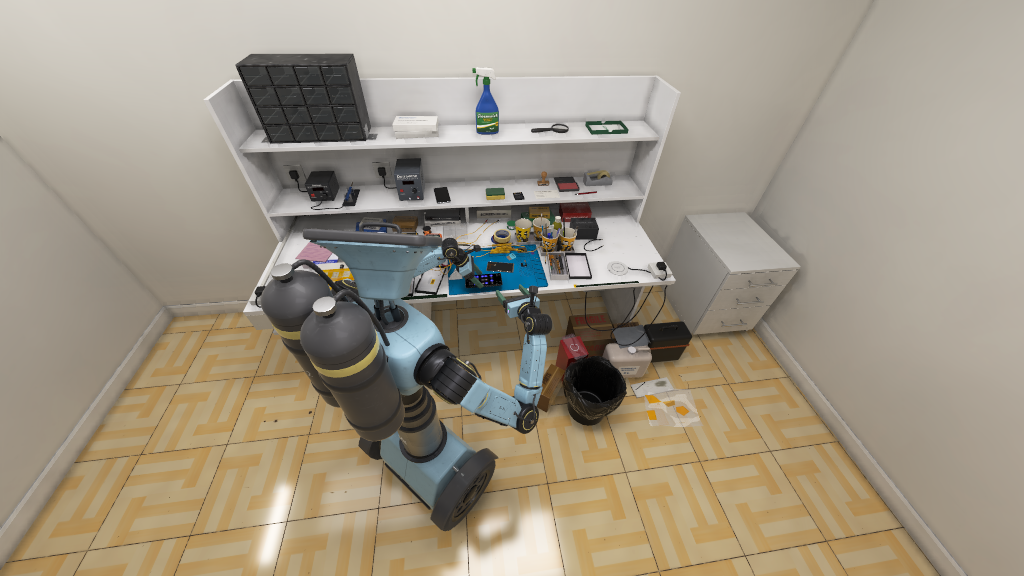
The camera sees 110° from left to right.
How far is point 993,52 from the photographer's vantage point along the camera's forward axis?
4.281 feet

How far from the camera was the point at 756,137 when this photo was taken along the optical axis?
207.0 centimetres

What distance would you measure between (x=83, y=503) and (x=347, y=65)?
2.27m

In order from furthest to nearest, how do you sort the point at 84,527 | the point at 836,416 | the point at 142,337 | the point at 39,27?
the point at 142,337, the point at 836,416, the point at 84,527, the point at 39,27

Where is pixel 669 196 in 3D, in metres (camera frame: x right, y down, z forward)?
(0.980, -0.569, 2.279)

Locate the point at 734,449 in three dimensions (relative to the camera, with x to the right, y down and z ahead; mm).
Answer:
(1162, 844, 1913)

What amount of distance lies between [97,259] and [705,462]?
3392mm

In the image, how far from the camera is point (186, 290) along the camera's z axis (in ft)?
7.60

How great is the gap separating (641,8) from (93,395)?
3.27 meters

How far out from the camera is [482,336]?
2.39 m

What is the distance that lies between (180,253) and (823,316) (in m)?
3.65

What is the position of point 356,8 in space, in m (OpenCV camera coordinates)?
(-0.616, -1.107, 1.450)

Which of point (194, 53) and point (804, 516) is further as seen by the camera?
point (804, 516)

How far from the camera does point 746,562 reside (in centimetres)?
157.2

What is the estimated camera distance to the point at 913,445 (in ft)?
5.36

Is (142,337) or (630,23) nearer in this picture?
(630,23)

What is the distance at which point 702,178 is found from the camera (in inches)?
87.27

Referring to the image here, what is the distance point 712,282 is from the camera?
7.106 ft

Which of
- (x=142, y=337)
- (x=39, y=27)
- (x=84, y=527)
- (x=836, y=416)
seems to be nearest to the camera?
(x=39, y=27)

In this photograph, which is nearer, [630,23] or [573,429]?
[630,23]

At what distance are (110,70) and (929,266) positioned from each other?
3.47m

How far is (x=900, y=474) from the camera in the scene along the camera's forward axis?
1.69m

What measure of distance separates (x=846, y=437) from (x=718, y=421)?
2.044 ft
